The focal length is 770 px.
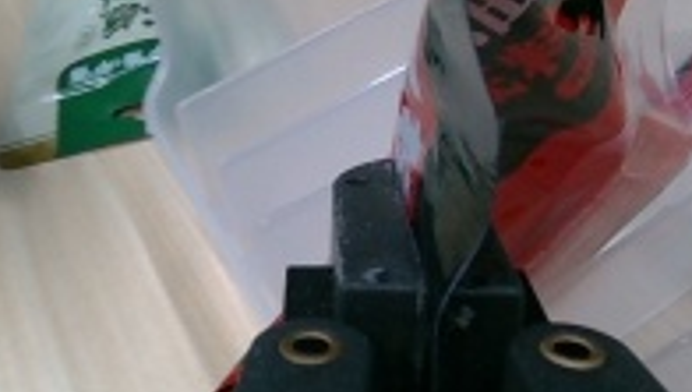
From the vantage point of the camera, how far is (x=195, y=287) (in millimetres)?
257

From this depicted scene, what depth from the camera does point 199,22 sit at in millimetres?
247

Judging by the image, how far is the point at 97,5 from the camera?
1.169 ft

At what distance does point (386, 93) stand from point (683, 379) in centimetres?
11.2

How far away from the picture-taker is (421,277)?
0.263 feet

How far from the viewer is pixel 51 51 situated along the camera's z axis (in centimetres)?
34.4

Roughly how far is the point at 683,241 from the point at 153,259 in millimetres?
169

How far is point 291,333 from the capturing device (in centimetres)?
7.3

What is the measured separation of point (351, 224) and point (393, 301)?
1.6cm

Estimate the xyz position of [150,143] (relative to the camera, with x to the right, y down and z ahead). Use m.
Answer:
(-0.078, -0.021, 0.303)

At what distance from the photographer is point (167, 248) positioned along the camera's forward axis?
26.9 cm

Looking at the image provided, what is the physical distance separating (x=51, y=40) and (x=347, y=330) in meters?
0.32

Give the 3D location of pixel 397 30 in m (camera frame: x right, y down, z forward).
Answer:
(0.016, -0.051, 0.237)

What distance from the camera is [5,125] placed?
0.32m

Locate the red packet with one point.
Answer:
[534,75]

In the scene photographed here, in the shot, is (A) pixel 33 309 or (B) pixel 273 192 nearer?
(B) pixel 273 192
